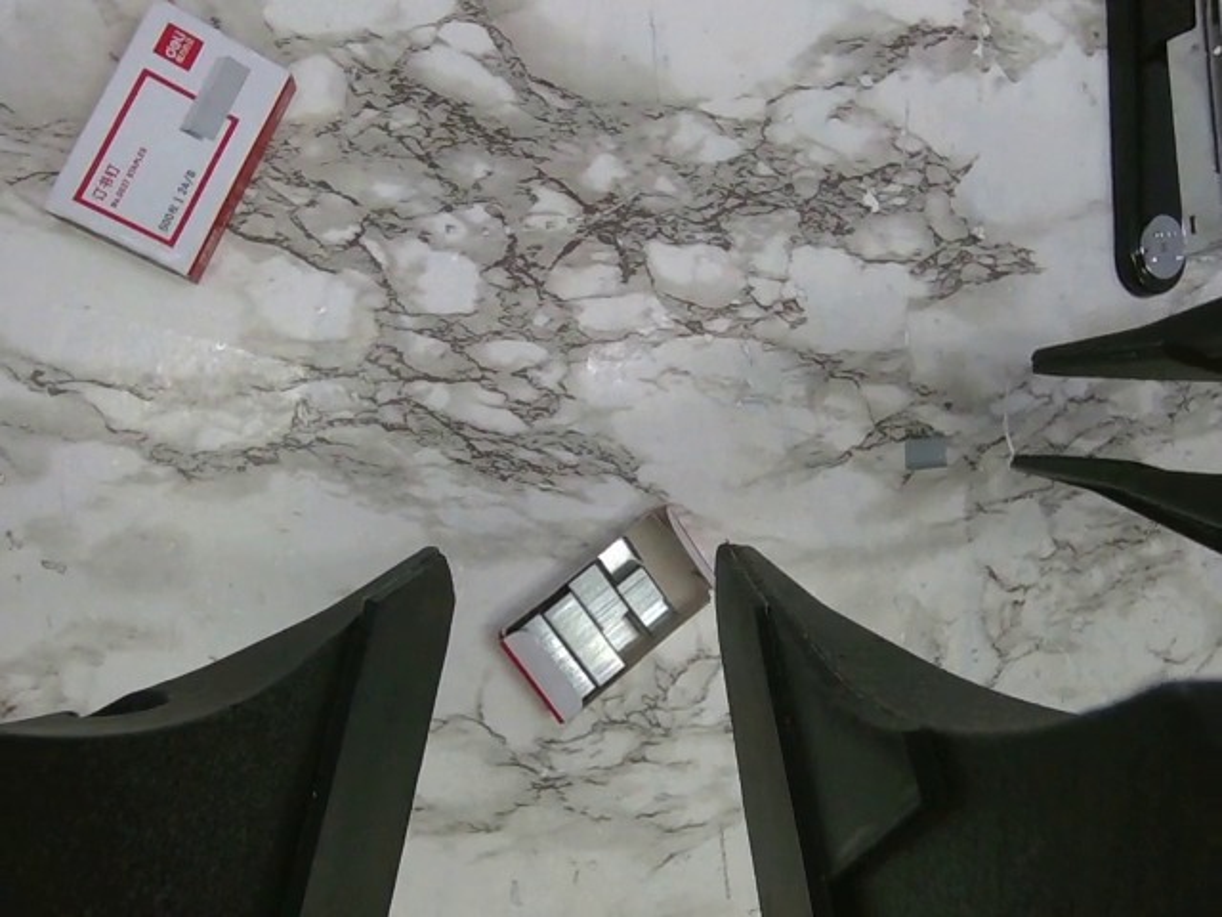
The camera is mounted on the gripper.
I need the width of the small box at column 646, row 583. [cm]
~3.9 cm
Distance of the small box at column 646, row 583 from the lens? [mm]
~267 mm
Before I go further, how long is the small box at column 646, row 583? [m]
~0.076 m
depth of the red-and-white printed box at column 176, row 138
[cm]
~21.2 cm
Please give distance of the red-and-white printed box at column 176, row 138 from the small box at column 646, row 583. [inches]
~7.9 in
